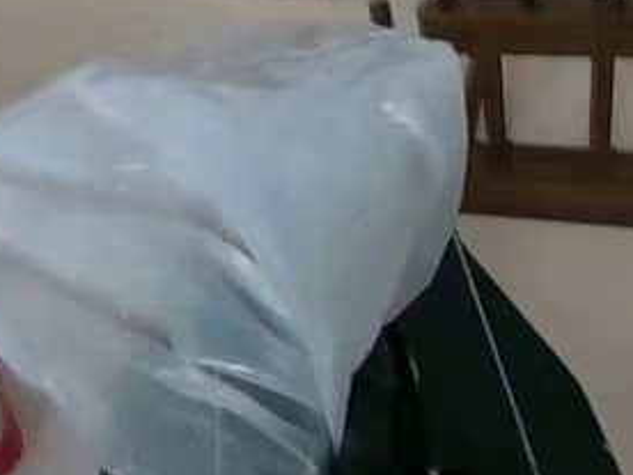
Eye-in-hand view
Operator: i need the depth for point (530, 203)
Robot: 33.5 centimetres.
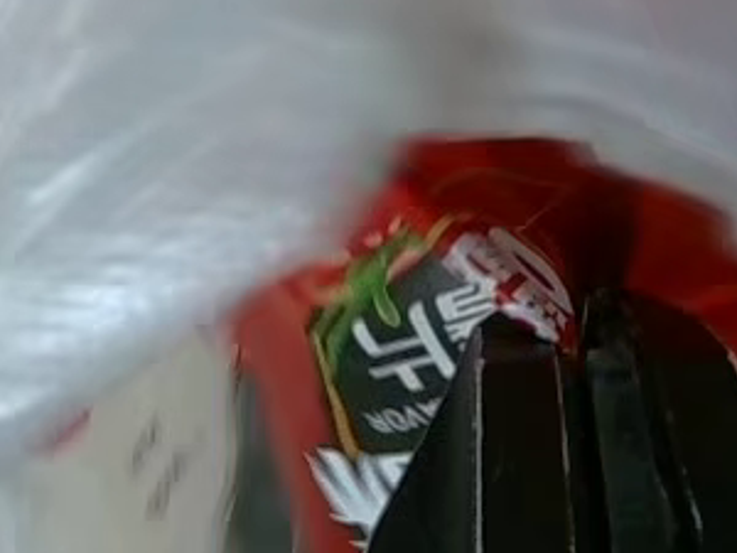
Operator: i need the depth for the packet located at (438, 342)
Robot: 11.4 centimetres.
